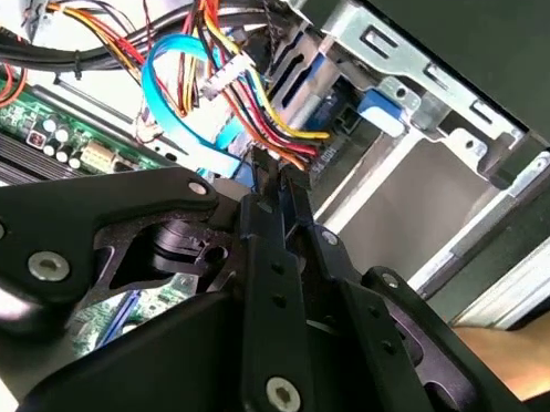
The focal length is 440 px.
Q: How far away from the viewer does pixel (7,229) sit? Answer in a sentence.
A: In camera coordinates, pixel (7,229) has a depth of 0.068 m.
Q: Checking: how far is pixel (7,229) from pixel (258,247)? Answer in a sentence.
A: Pixel (7,229) and pixel (258,247) are 0.048 m apart.
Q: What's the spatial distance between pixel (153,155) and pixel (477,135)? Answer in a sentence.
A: The vector from pixel (153,155) to pixel (477,135) has a length of 0.224 m.
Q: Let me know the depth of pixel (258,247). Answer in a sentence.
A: From where the picture was taken, pixel (258,247) is about 0.095 m away.
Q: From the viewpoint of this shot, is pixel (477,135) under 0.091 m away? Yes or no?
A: no
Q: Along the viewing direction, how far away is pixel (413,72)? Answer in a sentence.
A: Pixel (413,72) is at a depth of 0.145 m.
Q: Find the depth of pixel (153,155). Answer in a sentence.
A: From where the picture was taken, pixel (153,155) is about 0.320 m away.
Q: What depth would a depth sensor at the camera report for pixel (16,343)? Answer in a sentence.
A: The distance from the camera to pixel (16,343) is 0.064 m.
